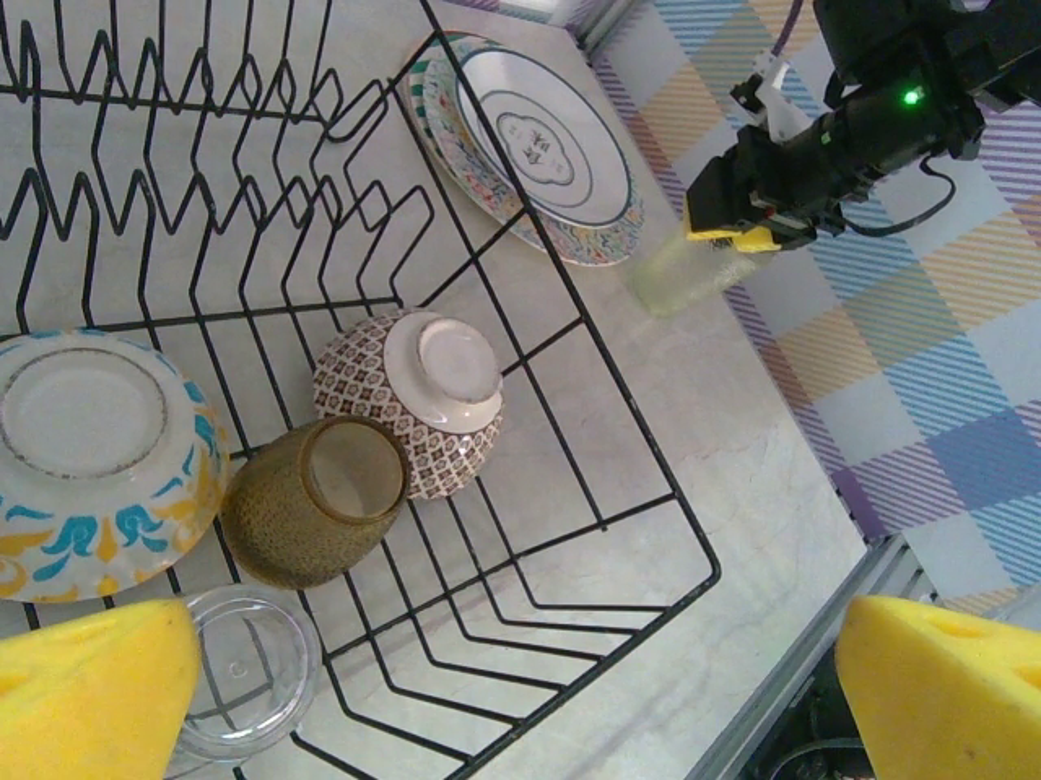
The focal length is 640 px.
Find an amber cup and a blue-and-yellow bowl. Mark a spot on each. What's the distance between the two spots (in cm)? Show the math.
Amber cup: pixel (313, 504), depth ≈ 25.0 cm
Blue-and-yellow bowl: pixel (98, 447), depth ≈ 23.4 cm
Gap in the image plane ≈ 7.8 cm
Depth gap = 25.0 − 23.4 = 1.6 cm
Straight-line distance = √(gap in the image plane² + depth gap²) = √(7.8² + 1.6²) = 8.0 cm
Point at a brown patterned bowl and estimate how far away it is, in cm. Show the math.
Position in the image: (413, 398)
Edge pixels: (350, 329), (487, 454)
Apparent size = √((487 − 350)² + (454 − 329)²) = 185 px
Real size ≈ 10.3 cm
Depth = focal length × real size / apparent size = 640 × 10.3 / 185 = 35.6 cm
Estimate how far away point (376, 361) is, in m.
0.334
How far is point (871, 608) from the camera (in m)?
0.085
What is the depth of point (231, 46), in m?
0.462
